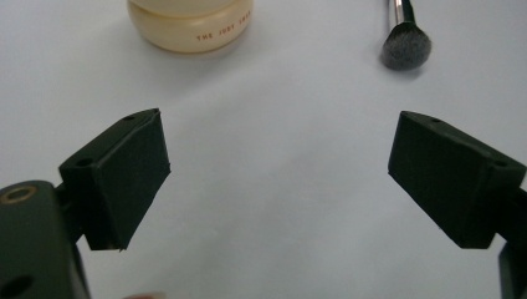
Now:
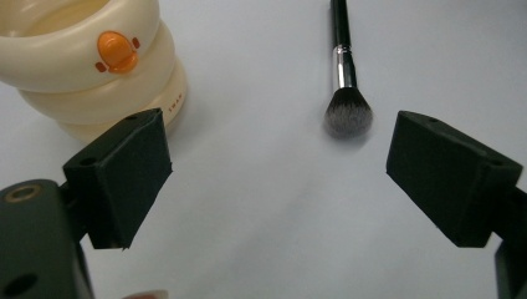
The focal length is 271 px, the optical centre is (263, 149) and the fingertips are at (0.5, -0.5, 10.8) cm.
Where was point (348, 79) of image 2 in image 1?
[406, 16]
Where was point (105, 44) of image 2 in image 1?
out of view
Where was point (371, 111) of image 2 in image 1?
[430, 41]
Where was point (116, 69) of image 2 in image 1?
out of view
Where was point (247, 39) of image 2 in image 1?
out of view
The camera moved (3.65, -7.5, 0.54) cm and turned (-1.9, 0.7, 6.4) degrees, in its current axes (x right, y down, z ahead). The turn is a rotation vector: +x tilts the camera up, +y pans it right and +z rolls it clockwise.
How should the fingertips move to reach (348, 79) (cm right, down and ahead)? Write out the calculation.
In image 1: (406, 16)
Lens distortion: small
Corrected for the turn = (406, 16) rotated by (1.9, -0.7, -6.4) degrees = (388, -10)
Shift in y = -10 - 79 = -89 px
Pixels from centre = -10 - 149 = -159 px
Depth = (focal length * move down - pixels from centre * move ahead) / shift = (271 * (-7.5) - (-159) * 0.54) / (-89) = (-2032.5 - (-85.86)) / (-89) = -1946.64 / (-89) = 21.9 cm
Right of the camera = (x - centre x) * depth / focal length = (348 - 263) * 21.9 / 271 = 6.9 cm
Down from the camera = (y - centre y) * depth / focal length = (79 - 149) * 21.9 / 271 = -5.7 cm
From the fingertips = (right, down, depth) - fingertips = (6.9, -5.7, 21.9) - (0.5, -0.5, 10.8) = (6.4, -5.2, 11.1) cm
Between the fingers? no
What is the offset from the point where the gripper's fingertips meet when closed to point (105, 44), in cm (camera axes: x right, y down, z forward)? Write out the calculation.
In image 1: out of view, so can't triangulate
Depth by eye ~ 13.5 cm
Right of the camera = (x - centre x) * depth / focal length = (105 - 263) * 13.5 / 271 = -7.9 cm
Down from the camera = (y - centre y) * depth / focal length = (44 - 149) * 13.5 / 271 = -5.2 cm
From the fingertips = (right, down, depth) - fingertips = (-7.9, -5.2, 13.5) - (0.5, -0.5, 10.8) = (-8.4, -4.7, 2.7) cm
Between the fingers? no
